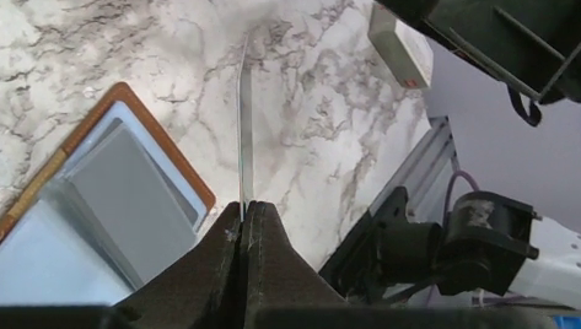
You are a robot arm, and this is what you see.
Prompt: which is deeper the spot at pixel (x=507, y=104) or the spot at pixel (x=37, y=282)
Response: spot at pixel (x=507, y=104)

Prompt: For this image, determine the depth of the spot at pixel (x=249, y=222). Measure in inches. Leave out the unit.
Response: 4.9

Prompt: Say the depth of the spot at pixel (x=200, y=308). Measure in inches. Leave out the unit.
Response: 3.0

